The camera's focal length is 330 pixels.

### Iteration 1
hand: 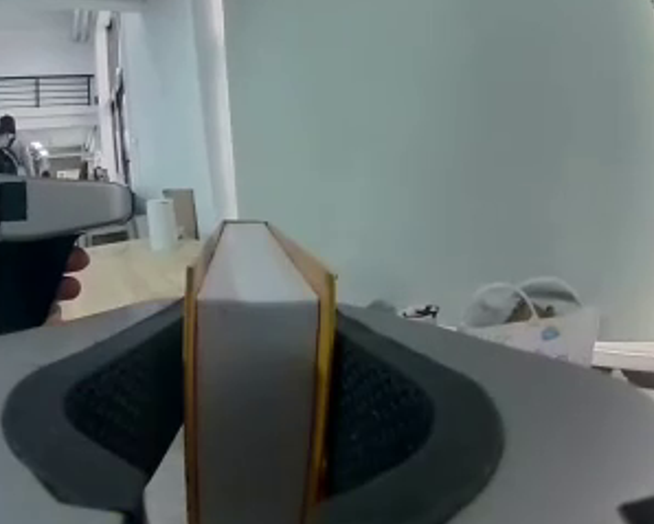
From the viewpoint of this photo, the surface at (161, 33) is 5.6 feet away.
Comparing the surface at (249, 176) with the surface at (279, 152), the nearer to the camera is the surface at (279, 152).
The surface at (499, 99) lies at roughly 2.5 feet from the camera.
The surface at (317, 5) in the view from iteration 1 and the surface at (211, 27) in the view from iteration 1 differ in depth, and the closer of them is the surface at (317, 5) in the view from iteration 1.

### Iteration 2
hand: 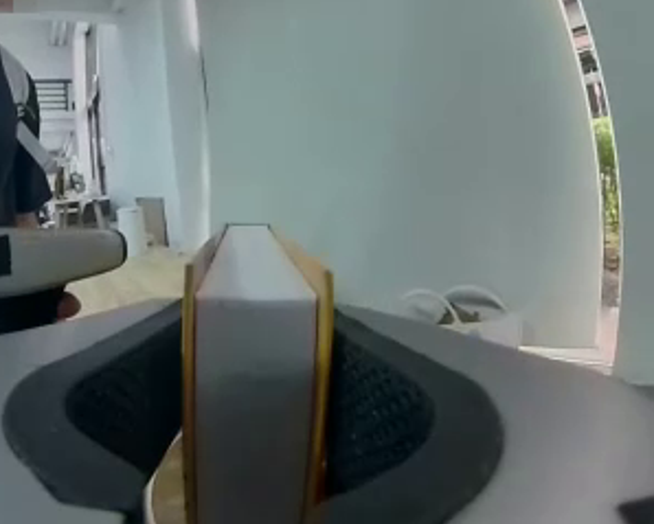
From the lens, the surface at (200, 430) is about 0.3 feet away.
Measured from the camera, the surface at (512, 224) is 2.8 feet away.

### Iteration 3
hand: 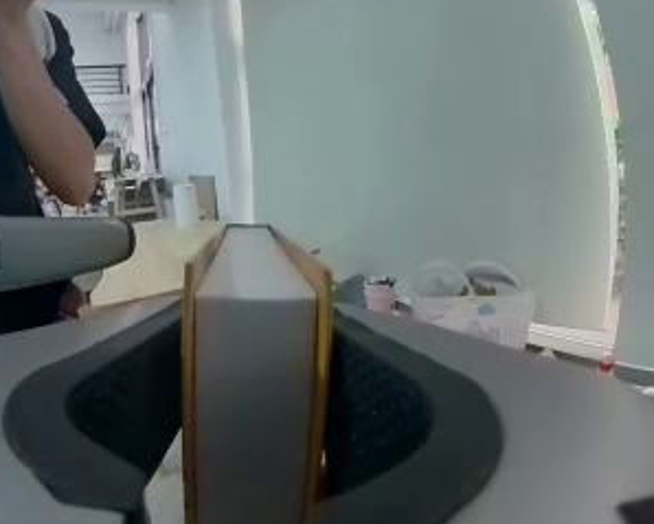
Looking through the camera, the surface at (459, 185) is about 3.4 feet away.
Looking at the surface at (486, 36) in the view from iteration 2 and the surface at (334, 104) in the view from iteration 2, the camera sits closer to the surface at (486, 36) in the view from iteration 2.
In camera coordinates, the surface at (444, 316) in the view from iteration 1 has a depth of 3.7 feet.
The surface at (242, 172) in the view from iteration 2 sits 5.1 feet from the camera.
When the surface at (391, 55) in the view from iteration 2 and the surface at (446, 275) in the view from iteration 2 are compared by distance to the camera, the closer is the surface at (391, 55) in the view from iteration 2.
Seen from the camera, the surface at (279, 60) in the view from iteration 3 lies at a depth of 4.9 feet.
